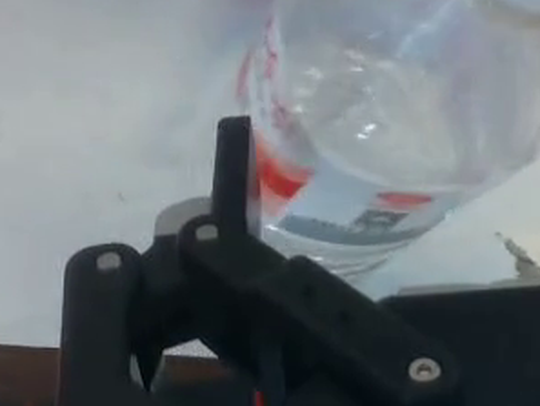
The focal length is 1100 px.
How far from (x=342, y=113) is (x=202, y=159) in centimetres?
19.2

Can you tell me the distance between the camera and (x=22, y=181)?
420mm

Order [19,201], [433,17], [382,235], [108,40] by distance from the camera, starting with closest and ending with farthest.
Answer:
[433,17] < [382,235] < [108,40] < [19,201]

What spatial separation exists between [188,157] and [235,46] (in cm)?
10.1

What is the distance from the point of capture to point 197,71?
33.2 cm

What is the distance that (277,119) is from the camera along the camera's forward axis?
0.240m

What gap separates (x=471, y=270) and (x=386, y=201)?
421 millimetres

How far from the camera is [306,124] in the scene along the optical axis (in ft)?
0.760

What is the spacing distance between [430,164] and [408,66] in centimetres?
2.4

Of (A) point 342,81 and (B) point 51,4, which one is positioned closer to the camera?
(A) point 342,81

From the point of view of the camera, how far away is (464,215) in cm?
53.6

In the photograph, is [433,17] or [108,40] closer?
[433,17]

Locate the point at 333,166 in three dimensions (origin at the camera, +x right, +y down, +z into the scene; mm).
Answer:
(14, -8, 236)

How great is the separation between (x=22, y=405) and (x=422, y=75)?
131.2cm

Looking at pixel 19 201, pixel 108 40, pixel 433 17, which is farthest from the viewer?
pixel 19 201

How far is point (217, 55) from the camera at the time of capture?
0.323 meters

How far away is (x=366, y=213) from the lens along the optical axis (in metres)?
0.256

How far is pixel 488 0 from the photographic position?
7.90 inches

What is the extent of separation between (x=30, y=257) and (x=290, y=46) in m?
0.333

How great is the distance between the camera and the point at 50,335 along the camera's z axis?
75.6cm

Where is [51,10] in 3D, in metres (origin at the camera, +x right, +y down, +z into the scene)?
(-0.055, -0.048, 0.286)

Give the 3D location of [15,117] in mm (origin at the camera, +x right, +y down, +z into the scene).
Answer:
(-80, -27, 357)
